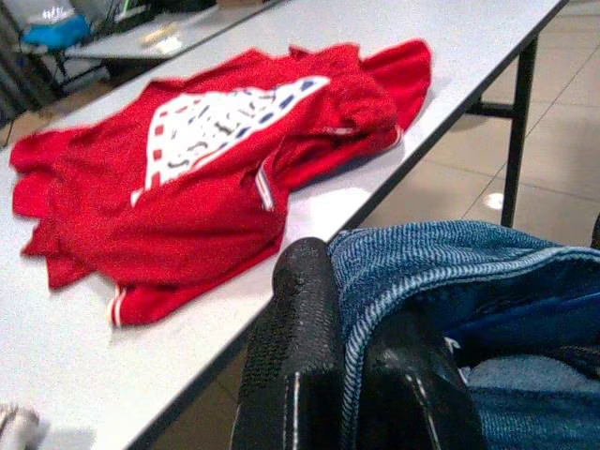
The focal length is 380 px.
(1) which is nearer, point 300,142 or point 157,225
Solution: point 157,225
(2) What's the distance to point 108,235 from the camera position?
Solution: 33.3 cm
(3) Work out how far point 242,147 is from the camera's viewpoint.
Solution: 37.7 cm
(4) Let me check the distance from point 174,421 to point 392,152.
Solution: 28.9 cm
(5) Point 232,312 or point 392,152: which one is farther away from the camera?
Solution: point 392,152
